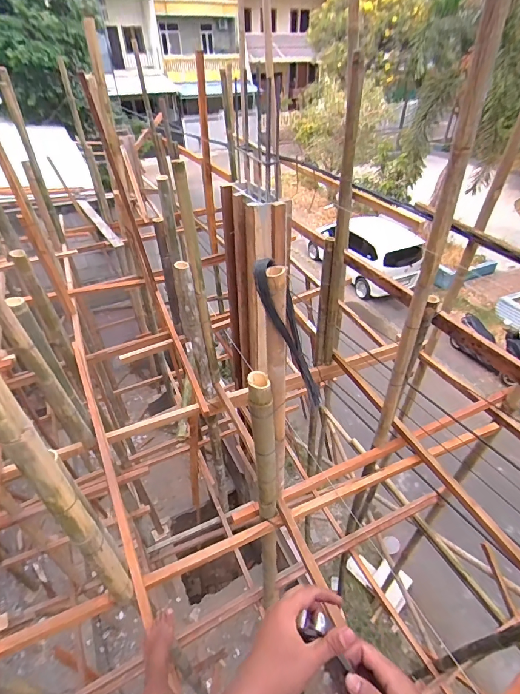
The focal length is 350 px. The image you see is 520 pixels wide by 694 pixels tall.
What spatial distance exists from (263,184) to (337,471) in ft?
4.989

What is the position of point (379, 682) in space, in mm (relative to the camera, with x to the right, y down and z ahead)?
(140, 392, 414)

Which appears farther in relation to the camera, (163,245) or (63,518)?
(163,245)

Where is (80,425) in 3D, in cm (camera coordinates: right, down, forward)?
(-93.8, 41.0, 184.3)

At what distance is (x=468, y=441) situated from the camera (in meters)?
1.593

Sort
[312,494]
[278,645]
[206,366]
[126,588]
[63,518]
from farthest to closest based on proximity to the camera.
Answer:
[206,366]
[312,494]
[126,588]
[63,518]
[278,645]

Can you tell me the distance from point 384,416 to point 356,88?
4.992 feet

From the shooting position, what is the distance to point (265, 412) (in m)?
1.198

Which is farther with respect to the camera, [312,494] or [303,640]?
[312,494]

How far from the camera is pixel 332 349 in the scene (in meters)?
2.331

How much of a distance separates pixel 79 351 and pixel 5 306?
3.598 feet

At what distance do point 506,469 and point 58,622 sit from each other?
6.045 ft

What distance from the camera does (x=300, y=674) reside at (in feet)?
1.210

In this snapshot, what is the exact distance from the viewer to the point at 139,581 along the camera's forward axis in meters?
1.353

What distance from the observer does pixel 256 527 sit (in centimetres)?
156.5

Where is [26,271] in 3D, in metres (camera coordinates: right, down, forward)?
(-1.278, -0.413, 1.931)

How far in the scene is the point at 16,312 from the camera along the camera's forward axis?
1.427 metres

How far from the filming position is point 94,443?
1.917 meters

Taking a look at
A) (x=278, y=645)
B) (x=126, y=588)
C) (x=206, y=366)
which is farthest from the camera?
(x=206, y=366)

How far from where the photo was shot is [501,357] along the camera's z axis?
127.7 cm

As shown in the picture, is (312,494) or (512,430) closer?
(312,494)

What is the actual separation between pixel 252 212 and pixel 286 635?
5.663ft

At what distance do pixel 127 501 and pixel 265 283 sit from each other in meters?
2.224
